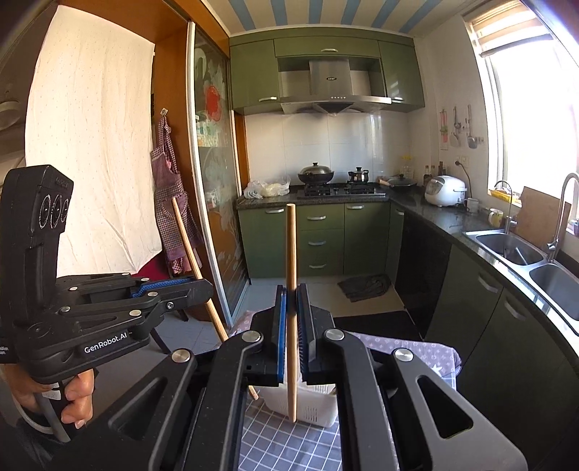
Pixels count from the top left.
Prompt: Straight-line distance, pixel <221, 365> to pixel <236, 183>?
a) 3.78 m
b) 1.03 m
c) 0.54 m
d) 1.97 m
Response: d)

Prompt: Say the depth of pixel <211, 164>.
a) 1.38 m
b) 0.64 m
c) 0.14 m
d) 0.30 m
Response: a)

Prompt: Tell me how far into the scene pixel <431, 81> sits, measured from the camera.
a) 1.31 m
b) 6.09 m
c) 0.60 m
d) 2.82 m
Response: a)

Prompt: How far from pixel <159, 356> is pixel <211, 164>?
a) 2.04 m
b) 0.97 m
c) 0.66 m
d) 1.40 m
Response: d)

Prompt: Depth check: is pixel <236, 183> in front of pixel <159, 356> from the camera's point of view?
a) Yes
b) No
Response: b)

